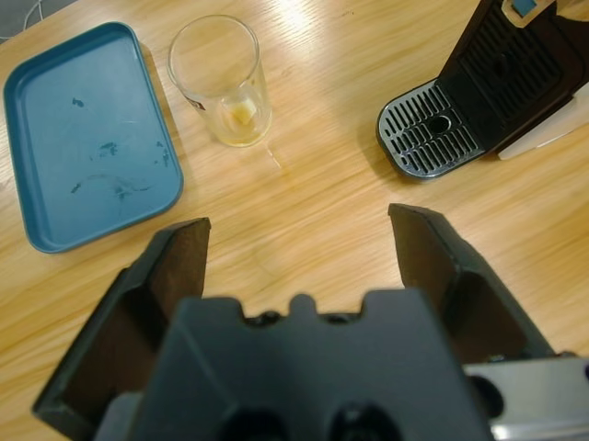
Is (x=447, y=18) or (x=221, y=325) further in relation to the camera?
(x=447, y=18)

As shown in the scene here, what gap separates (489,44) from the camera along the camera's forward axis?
187mm

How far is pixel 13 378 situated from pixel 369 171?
41.0 cm

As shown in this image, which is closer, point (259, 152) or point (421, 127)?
point (421, 127)

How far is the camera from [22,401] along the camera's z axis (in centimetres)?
25.5

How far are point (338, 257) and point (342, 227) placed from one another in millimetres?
30

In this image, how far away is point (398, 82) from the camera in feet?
0.914

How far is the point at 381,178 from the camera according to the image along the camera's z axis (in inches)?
10.47

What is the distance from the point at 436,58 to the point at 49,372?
1.633 ft

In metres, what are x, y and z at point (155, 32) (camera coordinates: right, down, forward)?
(-0.165, -0.233, 0.305)

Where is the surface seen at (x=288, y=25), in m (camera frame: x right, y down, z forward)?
(-0.013, -0.232, 0.296)

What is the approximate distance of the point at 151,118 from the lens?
288 millimetres

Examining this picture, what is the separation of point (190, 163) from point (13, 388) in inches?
11.28

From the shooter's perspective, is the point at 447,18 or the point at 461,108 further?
the point at 447,18

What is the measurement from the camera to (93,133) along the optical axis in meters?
0.290

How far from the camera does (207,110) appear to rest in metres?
0.215

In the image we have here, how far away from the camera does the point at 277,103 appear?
0.284 metres

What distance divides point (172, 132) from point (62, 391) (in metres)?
0.288

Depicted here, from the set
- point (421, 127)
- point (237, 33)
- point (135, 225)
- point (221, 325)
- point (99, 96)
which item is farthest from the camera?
point (99, 96)

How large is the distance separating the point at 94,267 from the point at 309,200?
0.735 ft

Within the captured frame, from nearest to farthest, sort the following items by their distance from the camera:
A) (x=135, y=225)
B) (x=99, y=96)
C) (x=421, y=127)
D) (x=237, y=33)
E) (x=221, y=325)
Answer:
1. (x=221, y=325)
2. (x=237, y=33)
3. (x=421, y=127)
4. (x=135, y=225)
5. (x=99, y=96)

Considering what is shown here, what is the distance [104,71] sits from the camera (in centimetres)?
30.0

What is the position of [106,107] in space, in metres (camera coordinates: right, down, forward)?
(-0.211, -0.142, 0.294)
